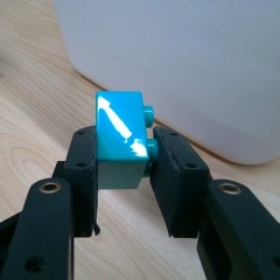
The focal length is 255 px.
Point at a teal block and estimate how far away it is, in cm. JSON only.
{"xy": [121, 140], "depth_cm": 9.9}
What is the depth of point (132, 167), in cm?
9.8
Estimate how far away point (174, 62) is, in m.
0.173
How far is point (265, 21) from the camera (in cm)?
11.6
